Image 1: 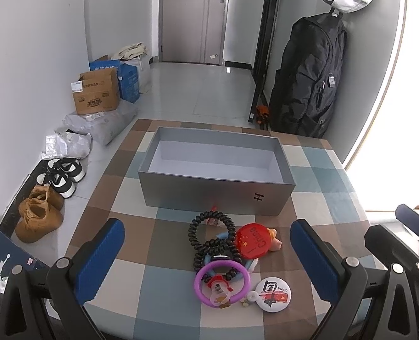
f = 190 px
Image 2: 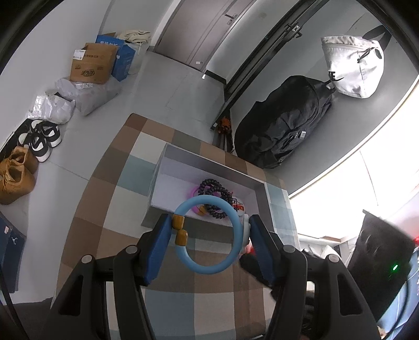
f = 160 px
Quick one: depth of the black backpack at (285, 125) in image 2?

47.5 cm.

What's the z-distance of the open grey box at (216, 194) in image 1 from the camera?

21.8 cm.

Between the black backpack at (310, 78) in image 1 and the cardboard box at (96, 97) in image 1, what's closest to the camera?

The black backpack.

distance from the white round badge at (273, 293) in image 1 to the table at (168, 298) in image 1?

10.6 cm.

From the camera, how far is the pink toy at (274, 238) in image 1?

20.1 cm.

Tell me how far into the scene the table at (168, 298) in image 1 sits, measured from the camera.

16.0 cm.

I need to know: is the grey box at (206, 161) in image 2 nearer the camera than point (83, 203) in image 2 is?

No.

